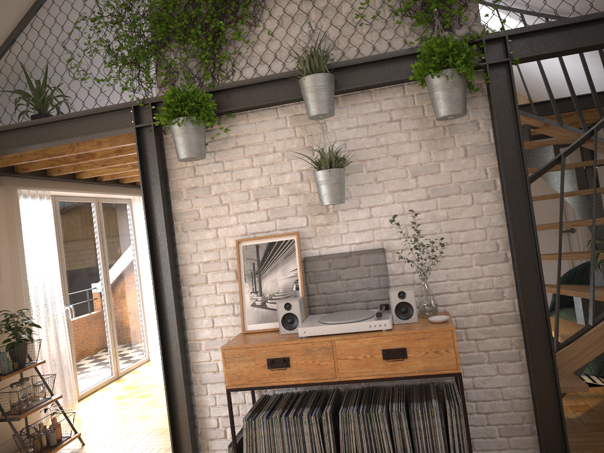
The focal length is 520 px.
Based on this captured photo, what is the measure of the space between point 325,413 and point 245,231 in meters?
1.20

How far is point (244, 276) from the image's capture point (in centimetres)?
327

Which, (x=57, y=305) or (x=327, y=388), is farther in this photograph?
(x=57, y=305)

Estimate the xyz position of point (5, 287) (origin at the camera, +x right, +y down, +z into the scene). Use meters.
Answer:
(-2.60, 0.73, 4.59)

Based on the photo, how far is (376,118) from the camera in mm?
3200

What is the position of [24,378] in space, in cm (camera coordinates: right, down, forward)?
(-223, 140, 420)

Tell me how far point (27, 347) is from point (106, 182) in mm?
2335

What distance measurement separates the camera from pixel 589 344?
3050mm

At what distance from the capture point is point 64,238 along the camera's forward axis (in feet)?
19.1

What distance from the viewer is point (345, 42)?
3.25 meters

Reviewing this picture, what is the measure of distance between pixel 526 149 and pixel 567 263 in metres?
3.51

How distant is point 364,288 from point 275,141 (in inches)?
42.3

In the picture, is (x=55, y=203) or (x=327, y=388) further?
(x=55, y=203)

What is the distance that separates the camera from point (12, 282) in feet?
15.3

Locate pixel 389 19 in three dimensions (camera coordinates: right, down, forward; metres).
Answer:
(0.53, -1.13, 3.20)

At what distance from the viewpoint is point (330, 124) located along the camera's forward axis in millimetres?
3256

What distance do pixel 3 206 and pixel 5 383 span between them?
60.5 inches

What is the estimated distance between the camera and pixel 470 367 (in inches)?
121

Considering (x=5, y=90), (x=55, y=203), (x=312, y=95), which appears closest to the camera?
(x=312, y=95)

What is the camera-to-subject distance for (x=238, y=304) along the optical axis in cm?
336

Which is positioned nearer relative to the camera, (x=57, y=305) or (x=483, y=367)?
(x=483, y=367)

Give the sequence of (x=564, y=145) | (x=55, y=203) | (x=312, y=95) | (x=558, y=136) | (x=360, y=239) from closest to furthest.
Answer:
(x=312, y=95)
(x=360, y=239)
(x=564, y=145)
(x=558, y=136)
(x=55, y=203)

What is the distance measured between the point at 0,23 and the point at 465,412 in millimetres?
3780
